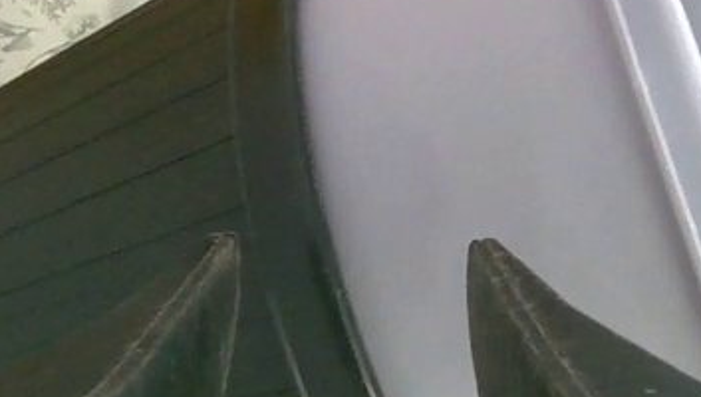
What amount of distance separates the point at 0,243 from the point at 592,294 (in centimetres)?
16.1

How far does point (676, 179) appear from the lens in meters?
0.14

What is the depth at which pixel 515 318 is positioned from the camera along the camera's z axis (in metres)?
0.10

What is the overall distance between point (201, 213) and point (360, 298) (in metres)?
0.05

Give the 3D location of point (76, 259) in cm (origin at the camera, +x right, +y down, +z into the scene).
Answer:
(-6.8, 1.5, 21.5)

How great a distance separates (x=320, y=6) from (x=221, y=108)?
0.03 metres

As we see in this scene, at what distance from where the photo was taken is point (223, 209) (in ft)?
0.62

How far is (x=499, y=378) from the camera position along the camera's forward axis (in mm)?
108

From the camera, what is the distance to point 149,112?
209 millimetres

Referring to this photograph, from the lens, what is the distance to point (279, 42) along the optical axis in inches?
6.98

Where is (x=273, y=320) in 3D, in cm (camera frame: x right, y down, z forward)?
(-1.5, 2.4, 17.3)

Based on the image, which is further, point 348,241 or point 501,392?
point 348,241

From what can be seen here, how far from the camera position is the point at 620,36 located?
5.54 inches

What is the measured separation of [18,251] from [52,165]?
24 mm

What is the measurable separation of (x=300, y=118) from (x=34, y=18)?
0.37 m

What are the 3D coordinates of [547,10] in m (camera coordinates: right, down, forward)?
(0.036, -0.034, 0.152)

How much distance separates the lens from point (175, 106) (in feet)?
0.67

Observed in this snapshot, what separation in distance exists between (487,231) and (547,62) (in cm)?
3.2

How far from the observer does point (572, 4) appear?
5.87 inches
